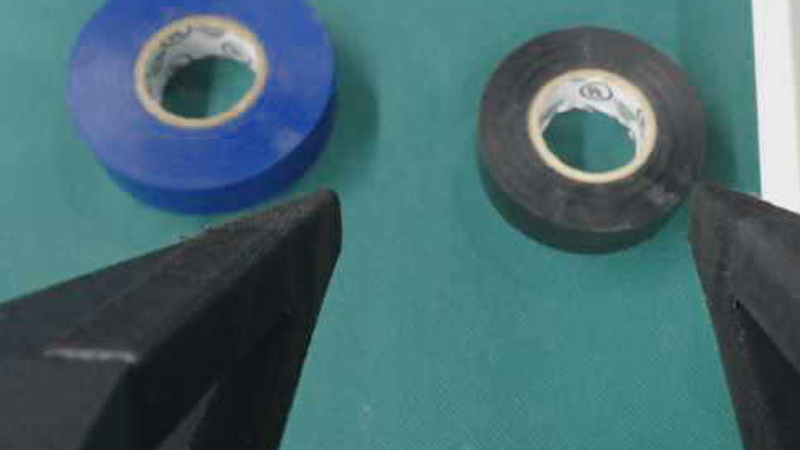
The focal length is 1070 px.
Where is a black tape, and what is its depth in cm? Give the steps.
Location: (571, 214)
Opposite edges: (478, 140), (704, 140)
Span in pixels = 704 - 478 = 226 px
Real span ≈ 6.5 cm
Distance from the camera = focal length * real span / span in pixels = 1070 * 6.5 / 226 = 30.8 cm
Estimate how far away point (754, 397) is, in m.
0.127
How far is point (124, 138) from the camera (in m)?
0.290
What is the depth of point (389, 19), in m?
0.337
